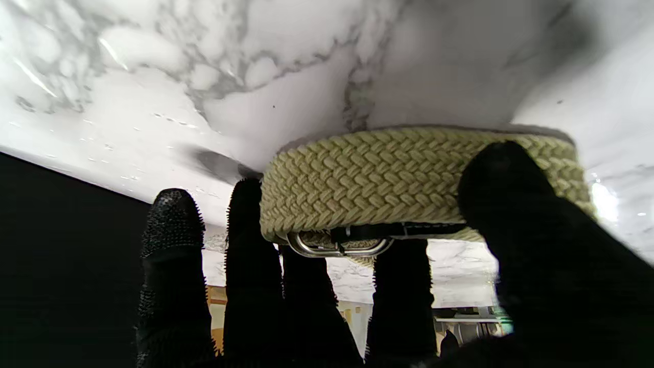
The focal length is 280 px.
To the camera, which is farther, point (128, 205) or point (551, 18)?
point (128, 205)

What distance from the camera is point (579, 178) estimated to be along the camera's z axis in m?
0.093

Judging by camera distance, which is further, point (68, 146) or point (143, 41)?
point (68, 146)

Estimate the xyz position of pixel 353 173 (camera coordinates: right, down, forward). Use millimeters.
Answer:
(11, -4, 89)

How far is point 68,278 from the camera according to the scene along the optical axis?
0.134 meters

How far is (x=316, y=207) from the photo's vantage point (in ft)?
0.298

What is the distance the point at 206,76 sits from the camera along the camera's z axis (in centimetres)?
8.4

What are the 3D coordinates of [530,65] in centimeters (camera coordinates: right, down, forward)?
(6.0, -3.5, 7.9)

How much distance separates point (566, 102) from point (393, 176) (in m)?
0.064

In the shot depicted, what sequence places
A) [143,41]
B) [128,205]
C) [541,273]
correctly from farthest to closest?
[128,205] → [143,41] → [541,273]

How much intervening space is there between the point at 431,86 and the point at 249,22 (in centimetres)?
5.6

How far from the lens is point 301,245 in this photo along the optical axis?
10.7 cm

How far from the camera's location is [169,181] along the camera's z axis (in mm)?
147

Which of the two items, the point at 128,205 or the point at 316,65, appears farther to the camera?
the point at 128,205

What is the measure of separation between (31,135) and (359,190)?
5.31 inches

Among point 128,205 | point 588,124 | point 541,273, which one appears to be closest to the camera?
point 541,273

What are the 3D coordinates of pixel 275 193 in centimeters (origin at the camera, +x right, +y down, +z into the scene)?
(-1.6, 0.2, 10.2)

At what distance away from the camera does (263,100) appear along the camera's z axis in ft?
0.306

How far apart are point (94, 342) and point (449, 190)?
177 mm

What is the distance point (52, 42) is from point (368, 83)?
0.089 metres

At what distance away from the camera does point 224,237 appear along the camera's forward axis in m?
0.237

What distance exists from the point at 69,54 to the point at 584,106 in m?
0.161

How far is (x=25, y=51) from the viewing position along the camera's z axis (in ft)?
0.253
